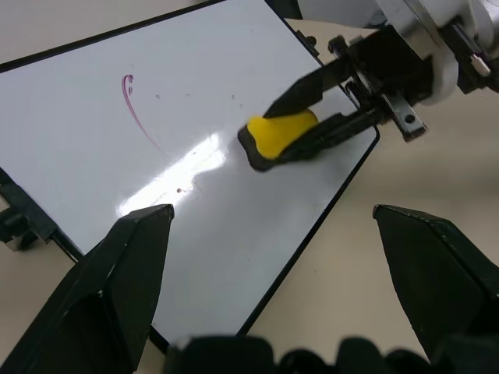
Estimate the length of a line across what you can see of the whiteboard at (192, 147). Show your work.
Physical size ≈ 20.0 cm
Edges: (94, 43), (292, 253)
Size in pixels = √((292 − 94)² + (253 − 43)²) = 289 px
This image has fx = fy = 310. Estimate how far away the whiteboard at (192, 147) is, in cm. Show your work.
Distance from the camera = focal length × physical size ÷ size in pixels = 310 × 20.0 ÷ 289 = 21.5 cm
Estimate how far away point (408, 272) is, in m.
0.084
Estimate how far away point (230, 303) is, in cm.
19.0
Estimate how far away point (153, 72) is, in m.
0.222
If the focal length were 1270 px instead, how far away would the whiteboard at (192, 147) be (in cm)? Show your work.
Distance from the camera = focal length × physical size ÷ size in pixels = 1270 × 20.0 ÷ 289 = 87.9 cm
